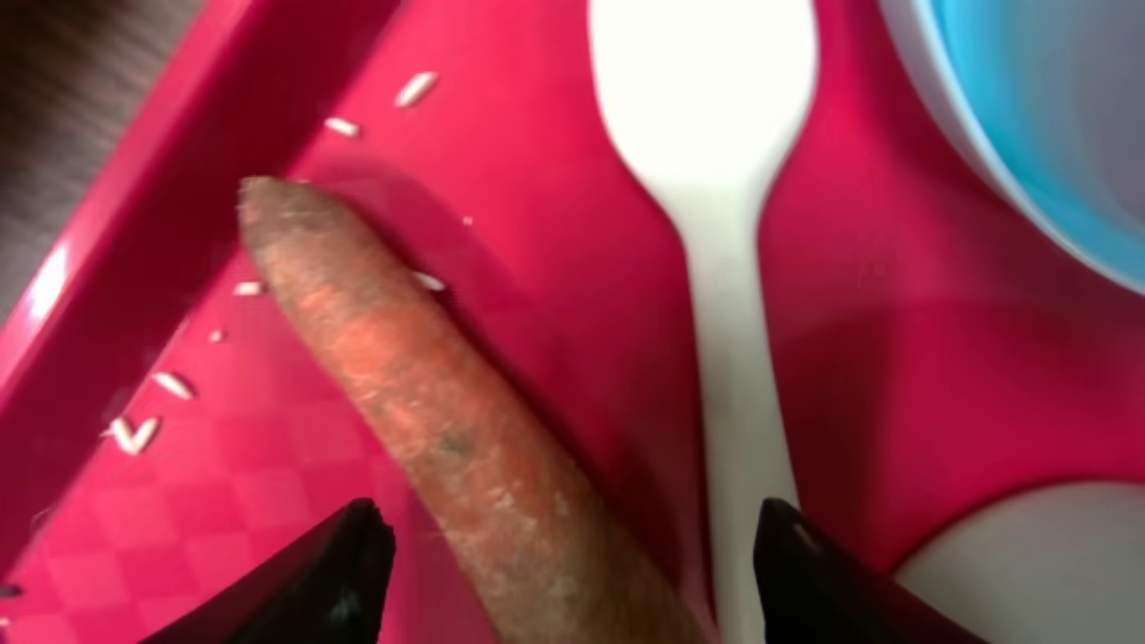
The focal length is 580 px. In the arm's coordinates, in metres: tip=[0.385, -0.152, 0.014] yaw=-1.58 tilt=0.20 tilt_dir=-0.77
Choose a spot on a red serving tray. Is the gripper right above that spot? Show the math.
Red serving tray: at (959, 346)
Spot straight below the gripper: (567, 529)
Gap right in the picture ≈ 0.081 m
Gap up in the picture ≈ 0.023 m
Picture right, in the arm's axes = (cos(yaw), sin(yaw)) = (cos(-1.58), sin(-1.58)) = (-0.009, -1.000)
Picture up, in the arm's axes = (-sin(yaw), cos(yaw)) = (1.000, -0.009)
Move = gap right × picture right + gap up × picture up = 0.081 × (-0.009, -1.000) + 0.023 × (1.000, -0.009) = (0.022, -0.081) m
Goal = tip + move = (0.385, -0.152) + (0.022, -0.081) = (0.407, -0.233) m
Length of the move = √(0.022² + (-0.081)²) = 0.084 m
Lined up (within 0.02 m)? 0.084 ≥ 0.02, so no
